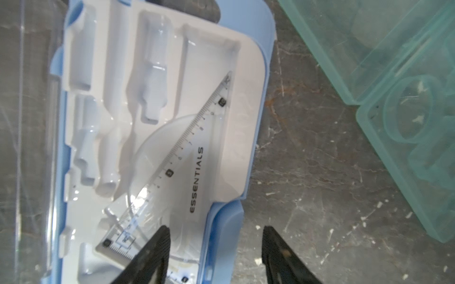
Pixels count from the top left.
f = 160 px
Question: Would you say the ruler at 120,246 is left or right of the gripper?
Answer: left

